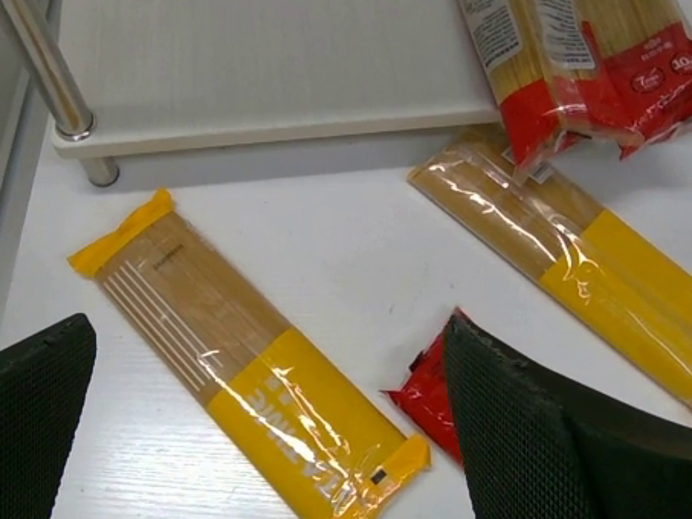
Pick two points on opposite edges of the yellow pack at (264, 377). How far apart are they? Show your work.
Real span: about 26.7 cm
Opposite edges: (122, 225), (383, 506)
Span in pixels = sqrt((383 - 122)^2 + (506 - 225)^2) = 384 px
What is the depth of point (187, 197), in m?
0.484
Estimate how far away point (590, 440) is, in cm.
7.5
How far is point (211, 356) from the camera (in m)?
0.406
